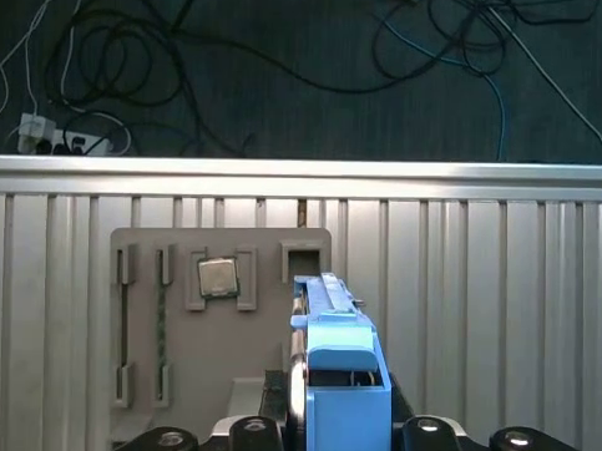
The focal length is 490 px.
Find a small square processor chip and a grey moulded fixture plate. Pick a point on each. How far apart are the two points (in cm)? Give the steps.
Small square processor chip: at (217, 277), depth: about 45.6 cm
Grey moulded fixture plate: at (153, 261), depth: about 45.7 cm
Gap in the image plane: about 6.1 cm
Depth gap = 45.7 - 45.6 = 0.1 cm
Distance = sqrt(gap in the image plane^2 + depth gap^2) = sqrt(6.1^2 + 0.1^2) = 6.1 cm
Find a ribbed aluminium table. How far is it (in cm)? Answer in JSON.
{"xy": [526, 312], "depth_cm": 49.0}
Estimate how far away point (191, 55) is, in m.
1.324
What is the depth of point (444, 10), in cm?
136.5
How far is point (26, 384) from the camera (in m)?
0.464
